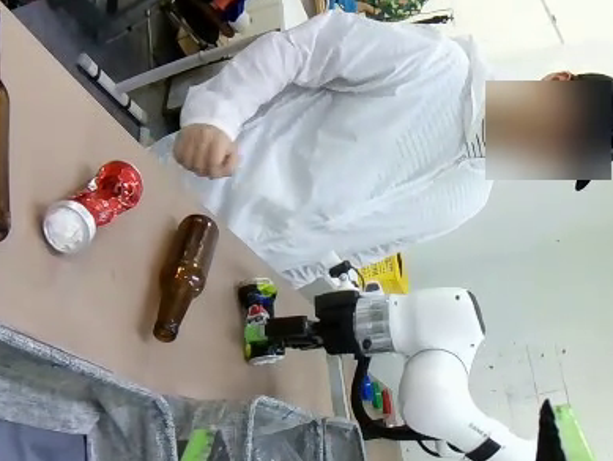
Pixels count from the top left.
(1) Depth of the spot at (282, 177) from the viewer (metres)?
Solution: Its depth is about 0.997 m.
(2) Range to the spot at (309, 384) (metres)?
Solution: 1.130 m.
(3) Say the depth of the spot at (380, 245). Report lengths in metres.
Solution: Looks like 1.075 m.
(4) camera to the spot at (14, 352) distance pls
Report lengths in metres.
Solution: About 0.322 m.
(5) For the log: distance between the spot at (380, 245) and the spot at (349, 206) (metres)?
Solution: It comes to 0.128 m.
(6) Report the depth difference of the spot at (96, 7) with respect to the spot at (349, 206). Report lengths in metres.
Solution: About 1.242 m.
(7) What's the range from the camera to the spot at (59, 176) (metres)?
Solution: 0.509 m.
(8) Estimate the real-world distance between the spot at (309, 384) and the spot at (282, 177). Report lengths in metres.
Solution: Approximately 0.426 m.
